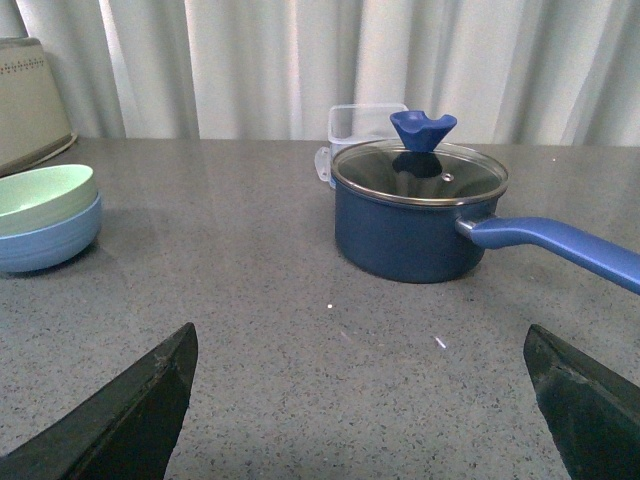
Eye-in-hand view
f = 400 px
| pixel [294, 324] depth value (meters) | 0.333 |
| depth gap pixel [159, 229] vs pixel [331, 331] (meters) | 0.147 |
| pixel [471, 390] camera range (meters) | 0.276 |
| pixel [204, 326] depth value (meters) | 0.330 |
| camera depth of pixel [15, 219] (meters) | 0.338 |
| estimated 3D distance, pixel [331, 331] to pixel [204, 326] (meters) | 0.105 |
